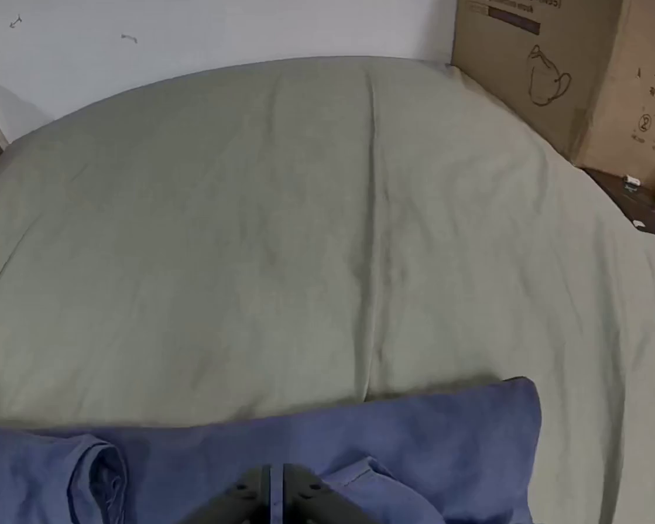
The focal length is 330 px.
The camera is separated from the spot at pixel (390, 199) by three hundred sixty-seven millimetres.
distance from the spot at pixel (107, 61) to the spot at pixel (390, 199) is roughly nine hundred sixty millimetres
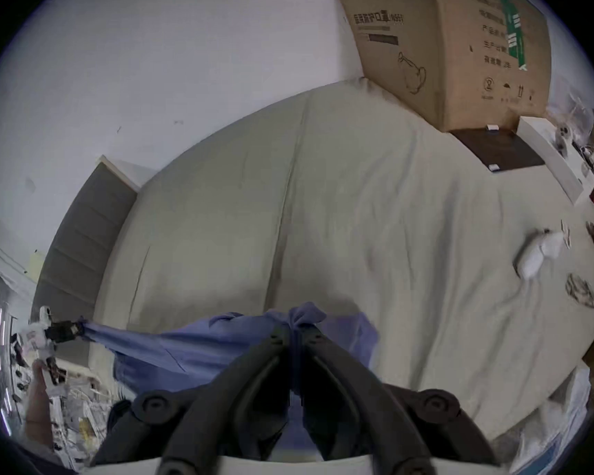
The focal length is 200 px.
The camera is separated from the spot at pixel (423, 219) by two hundred sixty-eight millimetres.
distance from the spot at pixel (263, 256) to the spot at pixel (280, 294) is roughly seventy-nine millimetres
